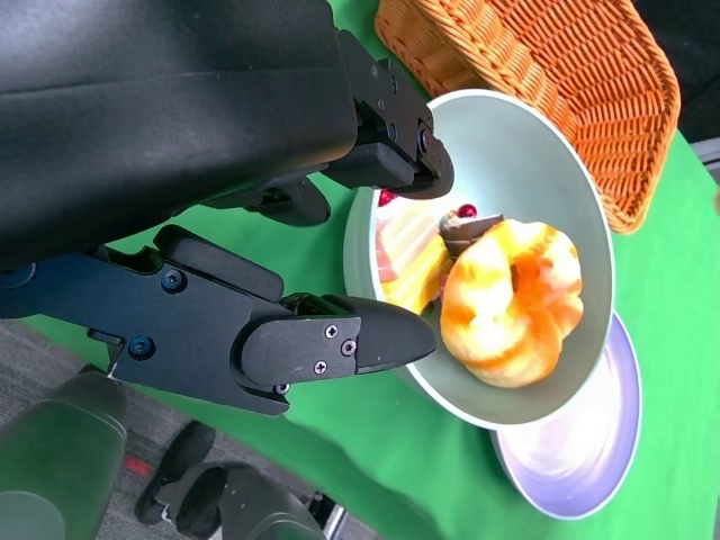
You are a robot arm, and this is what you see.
[request] How far is the basket @ 551,79 from me, looking through this camera?
[reply] 0.429 metres.
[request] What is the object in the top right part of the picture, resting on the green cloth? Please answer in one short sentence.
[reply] It is an orange-brown woven basket.
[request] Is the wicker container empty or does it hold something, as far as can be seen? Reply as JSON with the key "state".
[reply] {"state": "empty"}
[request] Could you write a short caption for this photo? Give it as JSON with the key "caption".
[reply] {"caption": "A black robotic gripper reaches over a bowl of pastries on a green tablecloth."}
